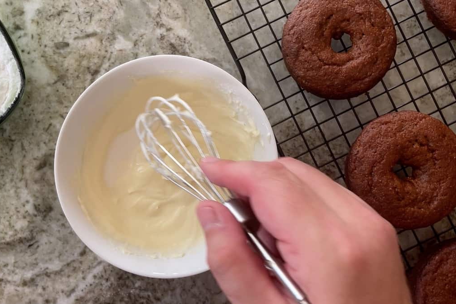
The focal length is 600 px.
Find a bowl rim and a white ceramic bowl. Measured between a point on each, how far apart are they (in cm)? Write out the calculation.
Bowl rim: pixel (61, 186), depth ≈ 41.9 cm
White ceramic bowl: pixel (85, 129), depth ≈ 43.4 cm
Offset in the image plane ≈ 4.2 cm
Depth offset = 43.4 - 41.9 = 1.5 cm
Straight-line distance = √(offset in the image plane² + depth offset²) = √(4.2² + 1.5²) = 4.5 cm
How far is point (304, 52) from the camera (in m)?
0.438
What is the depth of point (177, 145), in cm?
44.2
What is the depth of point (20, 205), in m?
0.466
